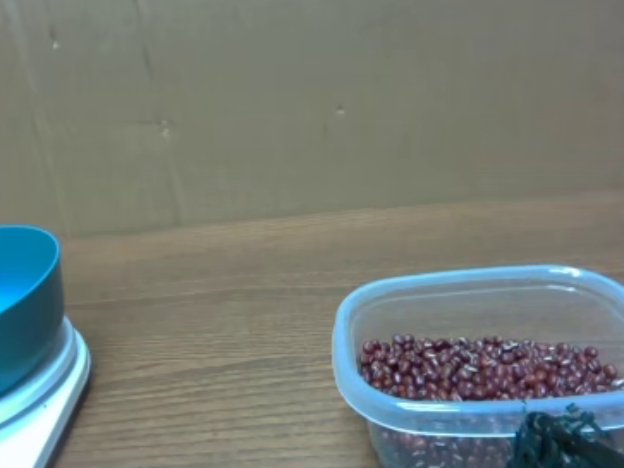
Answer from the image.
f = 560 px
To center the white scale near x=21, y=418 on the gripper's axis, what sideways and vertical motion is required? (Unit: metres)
0.143 to the left, 0.181 down
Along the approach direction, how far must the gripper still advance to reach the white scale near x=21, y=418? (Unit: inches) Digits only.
7.8
